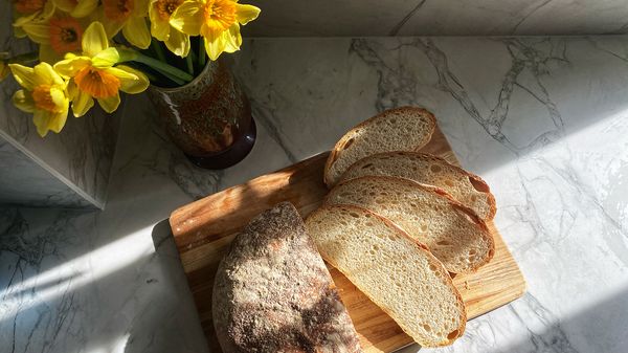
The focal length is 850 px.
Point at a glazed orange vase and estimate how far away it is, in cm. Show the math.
Location: (207, 117)
Endpoints: (181, 86), (242, 158)
Size in the image = √((242 - 181)² + (158 - 86)²) = 94 px
Actual size ≈ 11.0 cm
Distance = focal length × actual size / size in the image = 850 × 11.0 / 94 = 99.5 cm
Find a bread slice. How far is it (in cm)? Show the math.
Location: (423, 218)
Endpoints: (341, 182), (494, 251)
Size in the image = √((494 - 341)² + (251 - 182)²) = 168 px
Actual size ≈ 19.8 cm
Distance = focal length × actual size / size in the image = 850 × 19.8 / 168 = 100.2 cm
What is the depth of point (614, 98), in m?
1.119
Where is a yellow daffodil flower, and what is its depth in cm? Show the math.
Location: (98, 73)
Endpoints: (83, 34), (116, 108)
Size in the image = √((116 - 83)² + (108 - 34)²) = 81 px
Actual size ≈ 7.2 cm
Distance = focal length × actual size / size in the image = 850 × 7.2 / 81 = 75.6 cm
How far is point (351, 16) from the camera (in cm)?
111.8
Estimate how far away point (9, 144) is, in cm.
90.4
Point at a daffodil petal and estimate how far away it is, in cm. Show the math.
Location: (130, 79)
Endpoints: (109, 68), (146, 88)
Size in the image = √((146 - 109)² + (88 - 68)²) = 42 px
Actual size ≈ 3.8 cm
Distance = focal length × actual size / size in the image = 850 × 3.8 / 42 = 76.9 cm
